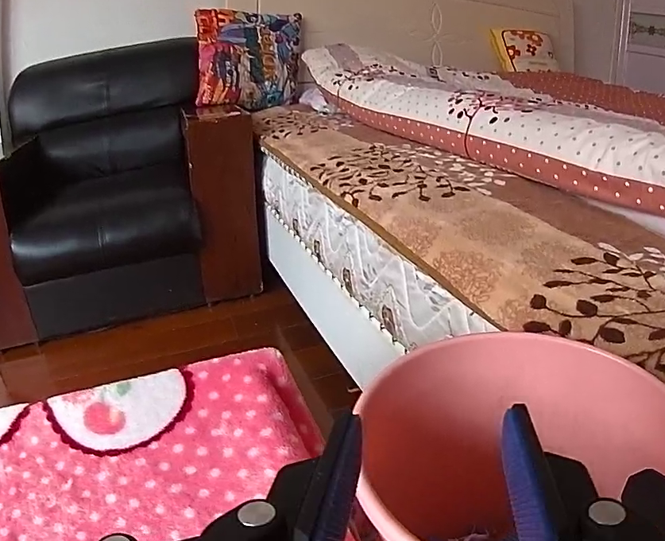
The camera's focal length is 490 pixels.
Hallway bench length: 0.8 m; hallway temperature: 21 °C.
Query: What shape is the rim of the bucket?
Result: Round
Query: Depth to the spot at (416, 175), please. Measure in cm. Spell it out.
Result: Eighty-three centimetres
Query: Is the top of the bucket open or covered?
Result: Open
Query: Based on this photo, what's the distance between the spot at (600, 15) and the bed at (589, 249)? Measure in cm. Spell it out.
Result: Two hundred sixty-three centimetres
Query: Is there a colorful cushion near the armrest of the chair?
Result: Yes
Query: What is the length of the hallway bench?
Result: The hallway bench is 0.8 m long.
